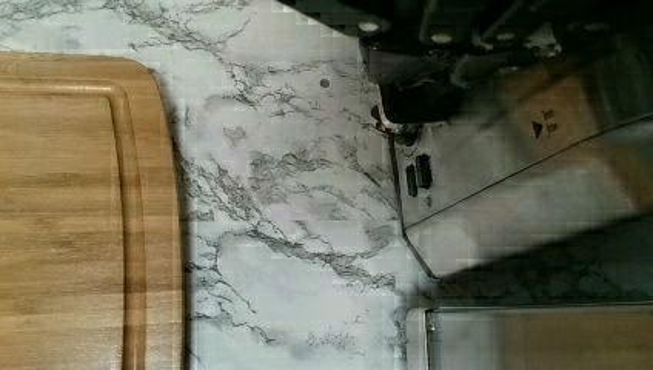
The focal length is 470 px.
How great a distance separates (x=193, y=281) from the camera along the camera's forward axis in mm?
245

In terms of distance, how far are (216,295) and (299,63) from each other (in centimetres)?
14.4

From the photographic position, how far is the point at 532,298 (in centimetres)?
27.9

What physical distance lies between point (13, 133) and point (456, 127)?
20.8cm

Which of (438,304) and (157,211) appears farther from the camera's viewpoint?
(438,304)

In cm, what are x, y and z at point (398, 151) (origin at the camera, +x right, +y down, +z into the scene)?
(3.4, -1.5, 25.2)

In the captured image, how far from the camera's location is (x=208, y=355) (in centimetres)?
23.7

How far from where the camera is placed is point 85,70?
0.806ft

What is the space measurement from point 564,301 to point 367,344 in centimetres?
12.3

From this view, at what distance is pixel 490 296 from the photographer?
0.901 ft

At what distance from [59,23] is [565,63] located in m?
0.27

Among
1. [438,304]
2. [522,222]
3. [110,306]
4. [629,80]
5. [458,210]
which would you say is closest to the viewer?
[629,80]

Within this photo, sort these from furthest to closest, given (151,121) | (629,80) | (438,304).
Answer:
(438,304) → (151,121) → (629,80)

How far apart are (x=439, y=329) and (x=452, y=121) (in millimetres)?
85

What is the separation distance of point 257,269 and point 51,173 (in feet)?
0.36

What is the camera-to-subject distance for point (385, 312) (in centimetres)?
26.0

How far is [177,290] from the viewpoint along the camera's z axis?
22.7 cm

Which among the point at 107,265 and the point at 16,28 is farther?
the point at 16,28

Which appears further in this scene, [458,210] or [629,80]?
[458,210]

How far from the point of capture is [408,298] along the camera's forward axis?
265mm

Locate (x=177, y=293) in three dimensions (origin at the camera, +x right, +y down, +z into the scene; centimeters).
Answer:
(-7.4, 5.4, 22.6)

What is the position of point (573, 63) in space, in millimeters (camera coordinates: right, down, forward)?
(68, -33, 135)

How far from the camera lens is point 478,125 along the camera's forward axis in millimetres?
175
